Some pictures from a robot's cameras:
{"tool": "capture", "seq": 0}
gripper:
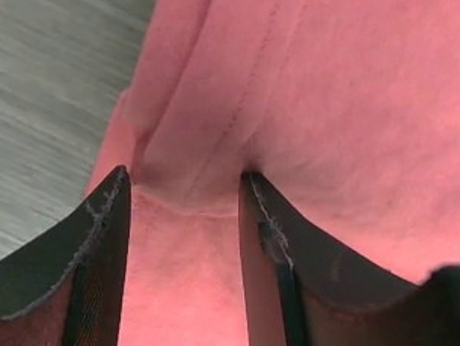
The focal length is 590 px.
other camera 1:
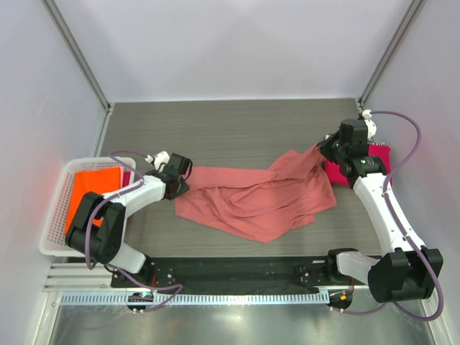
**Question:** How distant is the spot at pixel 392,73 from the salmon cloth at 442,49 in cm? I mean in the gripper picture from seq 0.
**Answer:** roughly 1.5 centimeters

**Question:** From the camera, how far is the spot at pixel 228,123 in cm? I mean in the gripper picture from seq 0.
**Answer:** Close to 15.5 centimeters.

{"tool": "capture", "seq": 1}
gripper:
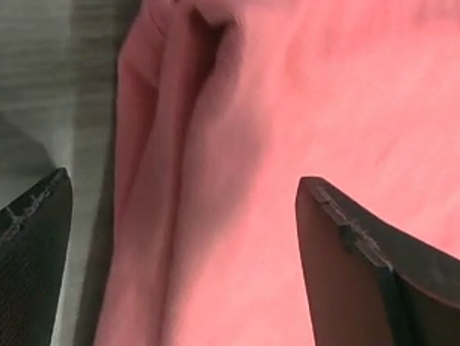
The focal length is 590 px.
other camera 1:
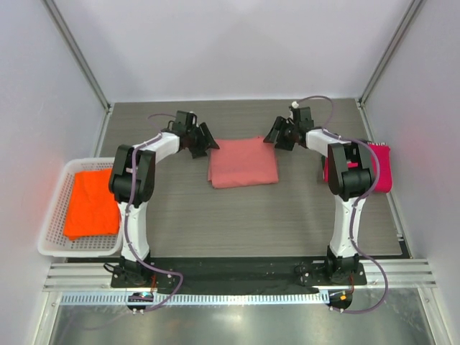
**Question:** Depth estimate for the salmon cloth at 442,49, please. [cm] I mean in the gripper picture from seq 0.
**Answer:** Somewhere near 15.9 centimeters.

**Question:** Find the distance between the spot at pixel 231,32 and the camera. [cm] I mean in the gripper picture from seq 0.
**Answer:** Maybe 14.6 centimeters.

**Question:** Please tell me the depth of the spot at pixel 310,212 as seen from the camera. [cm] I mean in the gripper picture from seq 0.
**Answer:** Its depth is about 17.1 centimeters.

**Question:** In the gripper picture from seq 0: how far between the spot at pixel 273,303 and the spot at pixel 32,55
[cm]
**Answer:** Just about 9.4 centimeters.

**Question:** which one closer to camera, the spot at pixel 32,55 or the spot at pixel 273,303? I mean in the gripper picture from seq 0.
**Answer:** The nearer one is the spot at pixel 273,303.

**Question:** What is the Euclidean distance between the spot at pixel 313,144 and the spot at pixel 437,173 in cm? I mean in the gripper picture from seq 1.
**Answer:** approx 7.6 centimeters

